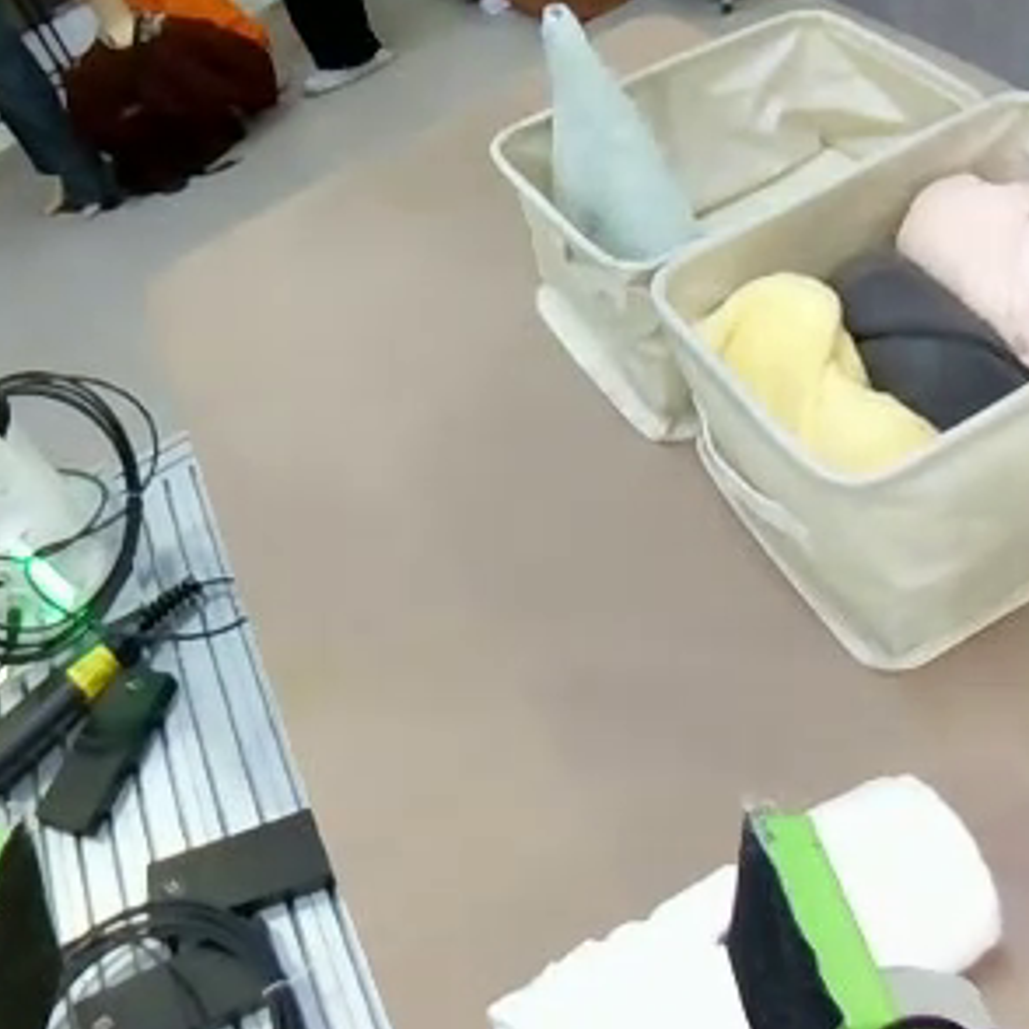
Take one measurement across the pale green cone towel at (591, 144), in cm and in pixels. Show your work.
True size ≈ 6.7 cm
Endpoints: (554, 171), (637, 112)
Size in the image = sqrt((637 - 554)^2 + (171 - 112)^2) = 102 px
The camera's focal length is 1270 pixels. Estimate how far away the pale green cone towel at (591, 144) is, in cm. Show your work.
Distance = focal length * true size / size in the image = 1270 * 6.7 / 102 = 83.4 cm
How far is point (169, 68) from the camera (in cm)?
345.9
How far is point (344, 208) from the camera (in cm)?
116.4
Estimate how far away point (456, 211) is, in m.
1.084
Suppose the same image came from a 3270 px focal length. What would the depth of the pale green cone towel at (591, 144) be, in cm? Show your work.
Distance = focal length * true size / size in the image = 3270 * 6.7 / 102 = 214.8 cm
